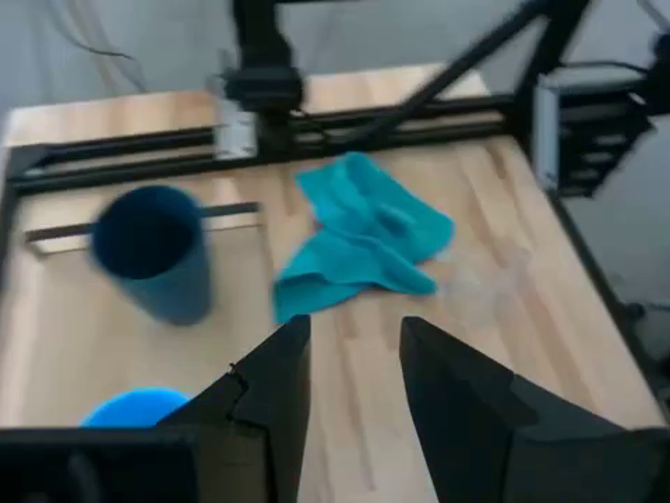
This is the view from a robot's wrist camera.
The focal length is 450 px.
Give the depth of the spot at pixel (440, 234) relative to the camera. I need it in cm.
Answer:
~59.4 cm
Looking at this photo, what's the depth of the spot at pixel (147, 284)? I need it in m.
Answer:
~0.312 m
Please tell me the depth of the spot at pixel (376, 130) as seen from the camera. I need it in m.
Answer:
~0.664 m
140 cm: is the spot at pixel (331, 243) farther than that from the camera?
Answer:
No
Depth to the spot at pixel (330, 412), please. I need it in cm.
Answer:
~50.6 cm
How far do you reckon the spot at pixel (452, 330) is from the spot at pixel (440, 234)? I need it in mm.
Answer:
~129 mm
